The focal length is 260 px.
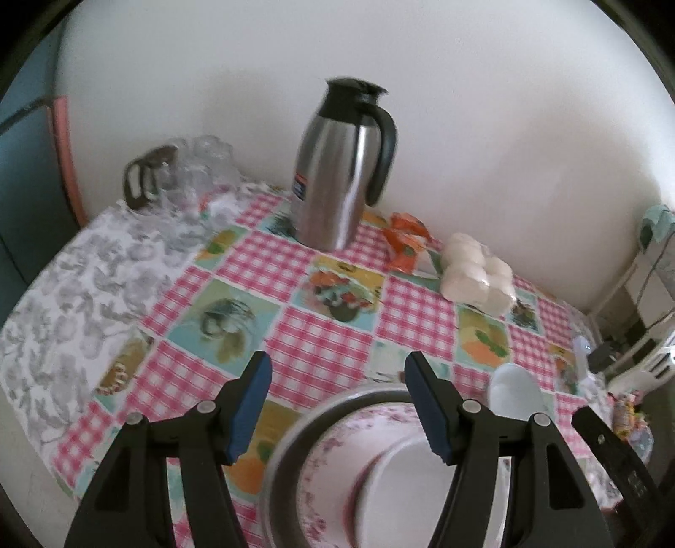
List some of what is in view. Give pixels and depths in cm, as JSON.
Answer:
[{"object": "orange packet", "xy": [405, 240], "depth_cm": 42.2}, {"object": "steel thermos jug", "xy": [342, 169], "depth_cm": 33.8}]

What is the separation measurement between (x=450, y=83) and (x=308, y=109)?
29.2cm

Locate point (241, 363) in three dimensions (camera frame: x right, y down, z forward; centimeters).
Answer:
(-11.0, 8.6, 27.6)

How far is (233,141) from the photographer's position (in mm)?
519

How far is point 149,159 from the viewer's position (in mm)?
361

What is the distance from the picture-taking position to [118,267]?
1.034 feet

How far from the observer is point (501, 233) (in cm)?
50.3

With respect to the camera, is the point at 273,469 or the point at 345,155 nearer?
the point at 273,469

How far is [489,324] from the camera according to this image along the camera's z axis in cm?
39.1

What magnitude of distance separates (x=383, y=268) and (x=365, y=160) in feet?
0.592

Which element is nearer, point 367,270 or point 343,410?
point 343,410

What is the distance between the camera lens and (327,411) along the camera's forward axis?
204 mm

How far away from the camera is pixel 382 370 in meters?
0.308

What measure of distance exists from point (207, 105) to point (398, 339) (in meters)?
0.673

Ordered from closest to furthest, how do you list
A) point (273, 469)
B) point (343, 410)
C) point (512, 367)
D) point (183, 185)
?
point (273, 469)
point (343, 410)
point (512, 367)
point (183, 185)

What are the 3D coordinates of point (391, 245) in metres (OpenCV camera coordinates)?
(0.095, -0.076, 0.436)

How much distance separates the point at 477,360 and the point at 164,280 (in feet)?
1.594

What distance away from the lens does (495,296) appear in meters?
0.372
